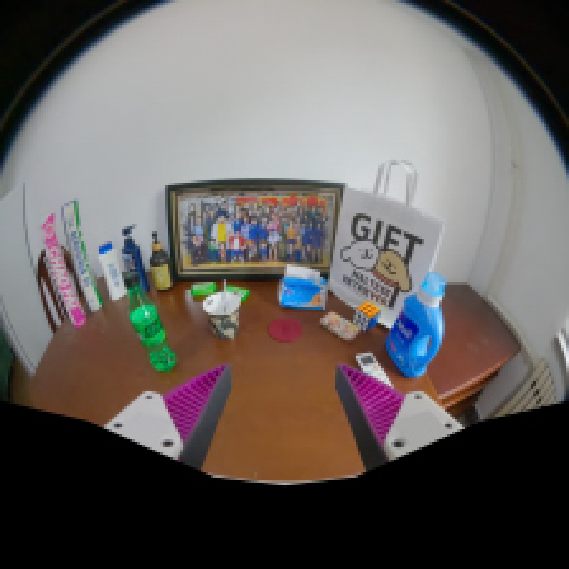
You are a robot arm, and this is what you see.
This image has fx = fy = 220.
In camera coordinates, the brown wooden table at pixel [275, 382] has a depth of 448 mm.
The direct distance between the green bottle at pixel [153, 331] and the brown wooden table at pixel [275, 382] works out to 275 mm.
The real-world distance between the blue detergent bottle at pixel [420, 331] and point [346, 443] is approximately 278 mm.
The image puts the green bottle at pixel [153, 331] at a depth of 368 mm.
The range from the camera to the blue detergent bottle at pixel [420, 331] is 411 mm.
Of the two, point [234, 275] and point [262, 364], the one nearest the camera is point [262, 364].
